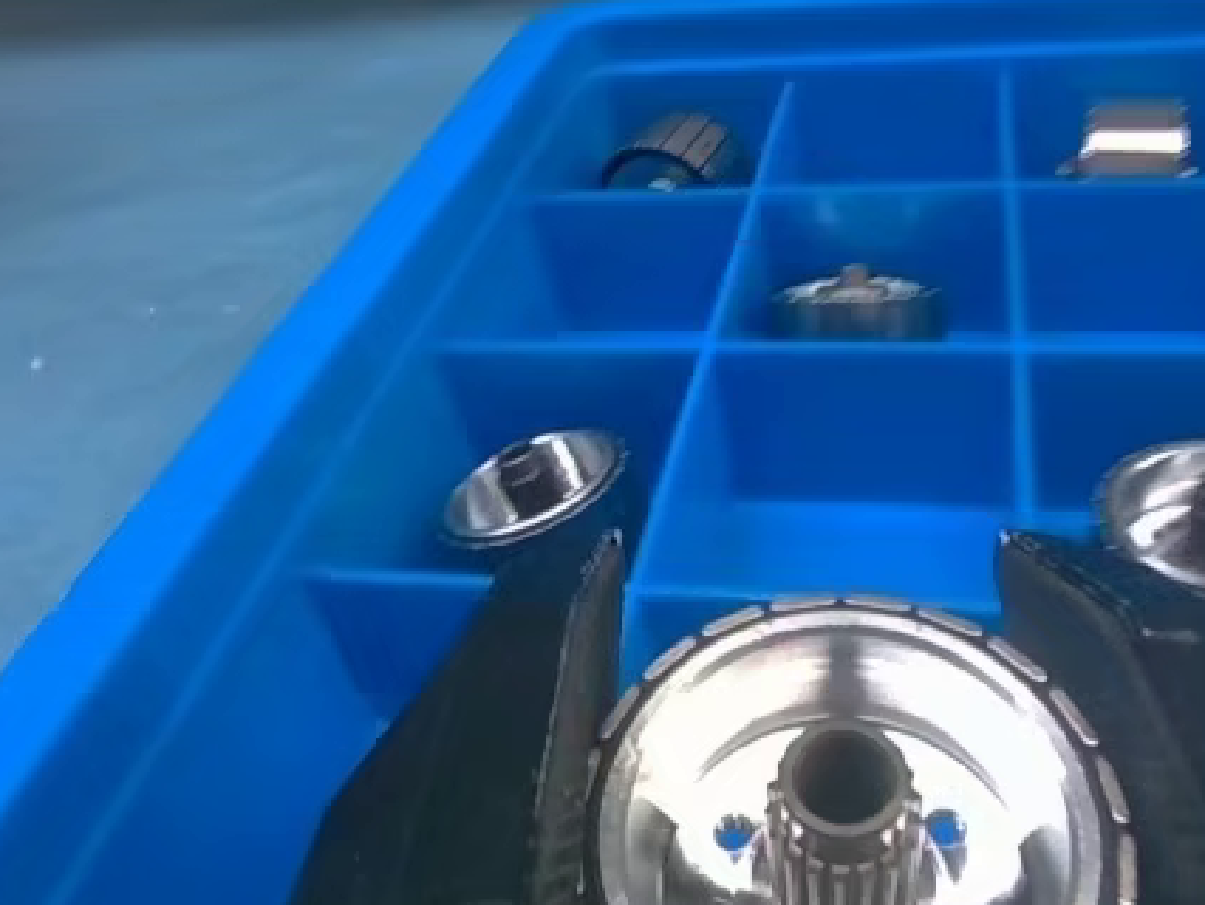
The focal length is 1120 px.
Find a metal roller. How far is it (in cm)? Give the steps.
Pixel: (841, 858)
Edge pixels: (584, 872), (1135, 872)
Span in pixels = 1135 − 584 = 551 px
Actual span ≈ 3.7 cm
Depth = focal length × actual span ÷ span in pixels = 1120 × 3.7 ÷ 551 = 7.5 cm
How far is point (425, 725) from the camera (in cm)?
7.4
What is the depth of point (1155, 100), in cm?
23.3
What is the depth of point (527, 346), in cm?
19.2
